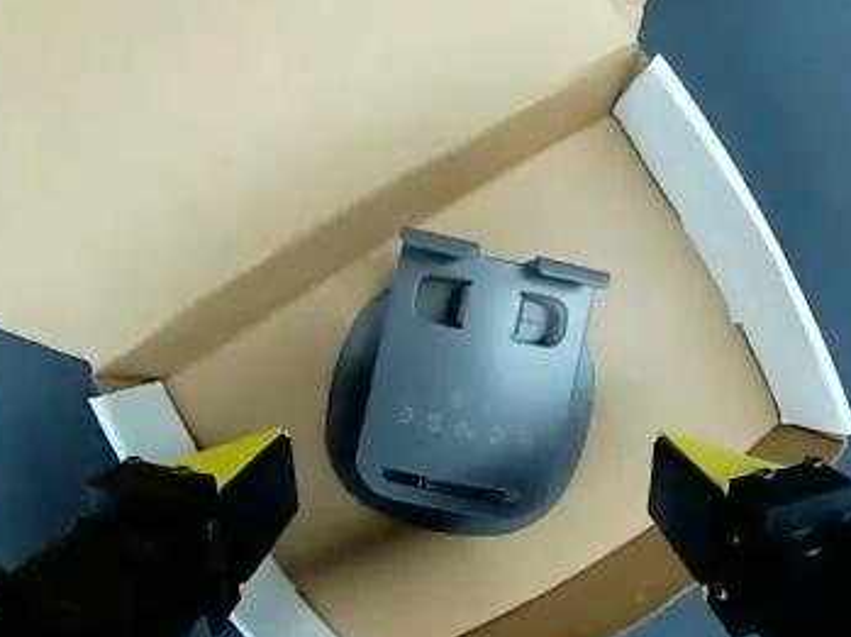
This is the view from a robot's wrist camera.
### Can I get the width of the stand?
about 8 centimeters

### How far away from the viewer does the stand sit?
about 14 centimeters

